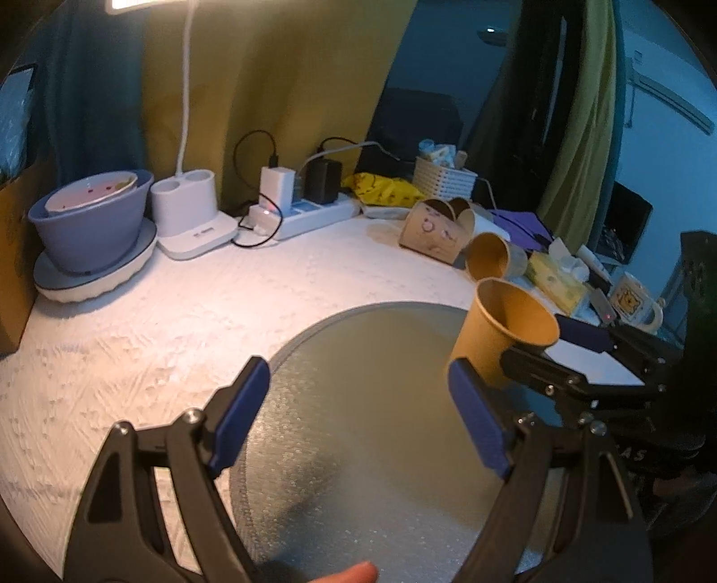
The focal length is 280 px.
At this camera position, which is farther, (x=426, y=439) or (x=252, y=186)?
(x=252, y=186)

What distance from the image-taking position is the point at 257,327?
216mm

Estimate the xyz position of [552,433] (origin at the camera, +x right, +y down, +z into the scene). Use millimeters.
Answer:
(63, 46, 63)

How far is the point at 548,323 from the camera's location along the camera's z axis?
0.165 m

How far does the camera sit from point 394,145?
1.964ft

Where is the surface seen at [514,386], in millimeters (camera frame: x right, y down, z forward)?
(142, 86, 208)

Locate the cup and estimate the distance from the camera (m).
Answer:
(502,331), 0.143 m

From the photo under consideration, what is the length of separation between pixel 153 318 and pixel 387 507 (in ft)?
0.751

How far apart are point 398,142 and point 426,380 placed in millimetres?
594

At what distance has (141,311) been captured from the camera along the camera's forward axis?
190mm

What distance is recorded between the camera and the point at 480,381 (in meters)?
0.093

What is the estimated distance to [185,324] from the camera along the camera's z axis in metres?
0.197

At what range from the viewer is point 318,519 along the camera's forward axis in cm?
10.7

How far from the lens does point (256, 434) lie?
5.57 inches

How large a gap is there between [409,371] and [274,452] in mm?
120

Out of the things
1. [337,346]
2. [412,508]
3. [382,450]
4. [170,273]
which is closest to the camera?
[412,508]

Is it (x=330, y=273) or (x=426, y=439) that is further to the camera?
(x=330, y=273)

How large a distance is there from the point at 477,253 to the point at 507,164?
0.900 m
